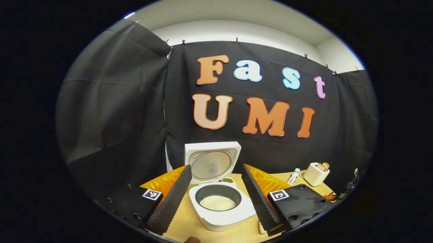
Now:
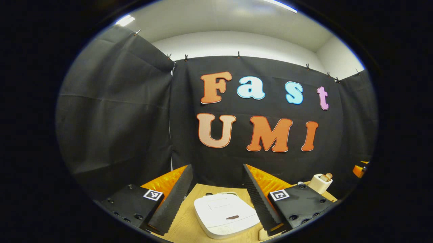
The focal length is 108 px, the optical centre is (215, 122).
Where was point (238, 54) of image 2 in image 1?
[236, 39]
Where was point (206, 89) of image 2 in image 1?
[202, 70]
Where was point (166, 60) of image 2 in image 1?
[163, 45]
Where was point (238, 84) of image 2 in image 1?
[236, 67]
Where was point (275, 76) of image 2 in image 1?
[272, 62]
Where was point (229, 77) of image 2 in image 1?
[226, 60]
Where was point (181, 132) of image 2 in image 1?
[176, 113]
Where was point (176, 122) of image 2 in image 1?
[171, 103]
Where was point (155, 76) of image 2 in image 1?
[152, 58]
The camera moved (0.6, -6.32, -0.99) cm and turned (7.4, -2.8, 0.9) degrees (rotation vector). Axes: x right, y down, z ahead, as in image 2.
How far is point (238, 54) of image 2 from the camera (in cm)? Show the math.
Same point in image 1: (236, 39)
Lens distortion: too large to triangulate
Estimated depth ~ 85.2 cm
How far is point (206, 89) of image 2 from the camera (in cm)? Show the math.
Same point in image 1: (202, 70)
Lens distortion: too large to triangulate
Estimated depth ~ 92.7 cm
